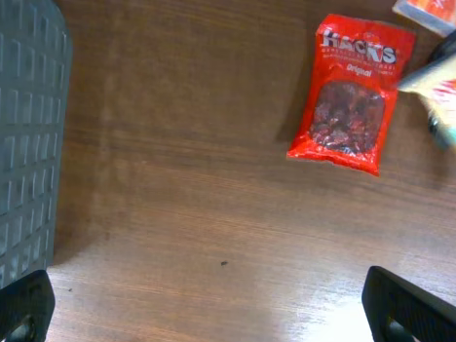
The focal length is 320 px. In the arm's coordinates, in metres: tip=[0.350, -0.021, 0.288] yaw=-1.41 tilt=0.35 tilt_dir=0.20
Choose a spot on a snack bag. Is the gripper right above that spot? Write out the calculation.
Snack bag: at (363, 47)
Spot straight below the gripper: (212, 175)
Offset right in the picture ≈ 0.165 m
Offset up in the picture ≈ 0.149 m
Picture right, in the arm's axes = (cos(yaw), sin(yaw)) = (cos(-1.41), sin(-1.41)) = (0.160, -0.987)
Picture up, in the arm's axes = (-sin(yaw), cos(yaw)) = (0.987, 0.160)
Move = offset right × picture right + offset up × picture up = 0.165 × (0.160, -0.987) + 0.149 × (0.987, 0.160) = (0.173, -0.139) m
New position = tip + move = (0.350, -0.021) + (0.173, -0.139) = (0.523, -0.160) m
Length of the move = √(0.173² + (-0.139)²) = 0.222 m
Lined up (within 0.02 m)? 0.222 ≥ 0.02, so no
